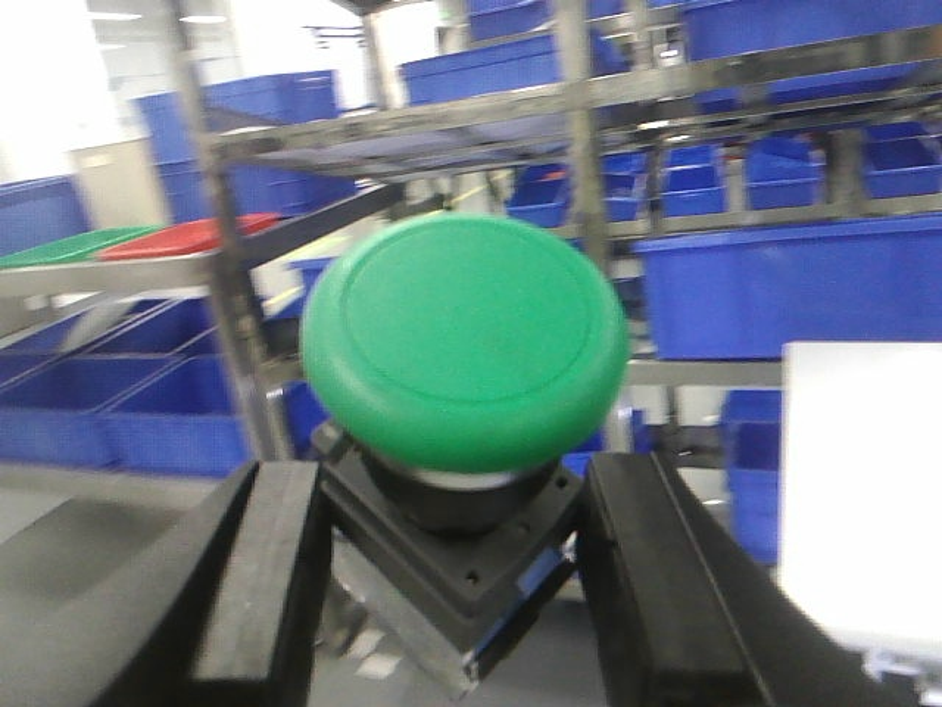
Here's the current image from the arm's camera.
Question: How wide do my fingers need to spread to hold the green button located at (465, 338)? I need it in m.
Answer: My estimate is 0.05 meters.

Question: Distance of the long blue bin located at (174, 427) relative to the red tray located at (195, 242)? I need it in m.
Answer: Around 0.44 meters.

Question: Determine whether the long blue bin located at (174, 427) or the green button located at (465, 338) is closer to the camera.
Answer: Pretty sure it's the green button.

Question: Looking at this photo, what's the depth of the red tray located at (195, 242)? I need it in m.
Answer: That's 1.43 meters.

